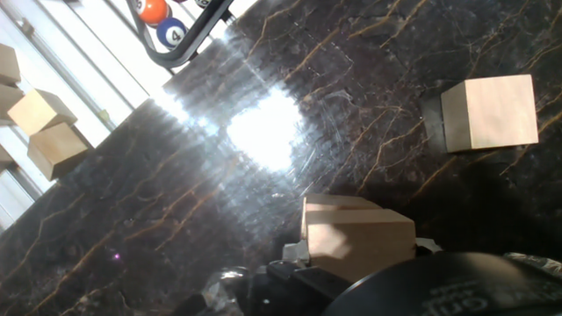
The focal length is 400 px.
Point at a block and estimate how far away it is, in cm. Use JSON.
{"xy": [488, 104], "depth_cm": 28.8}
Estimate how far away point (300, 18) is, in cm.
34.2
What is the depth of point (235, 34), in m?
0.343
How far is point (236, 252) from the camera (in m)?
0.339
